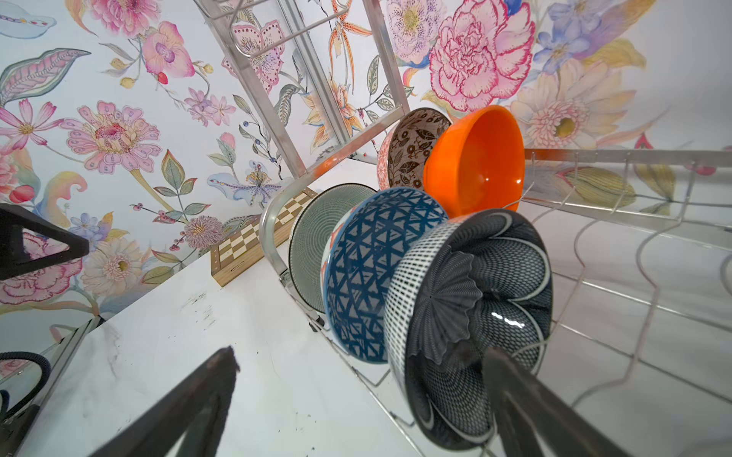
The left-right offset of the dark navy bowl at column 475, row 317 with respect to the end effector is 8.0 cm to the right.
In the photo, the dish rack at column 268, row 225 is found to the left of the gripper.
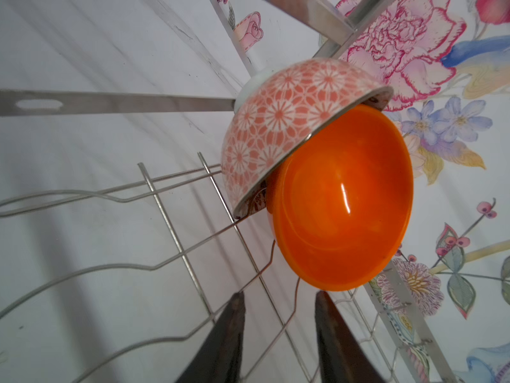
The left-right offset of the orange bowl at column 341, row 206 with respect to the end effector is 4.4 cm to the right.
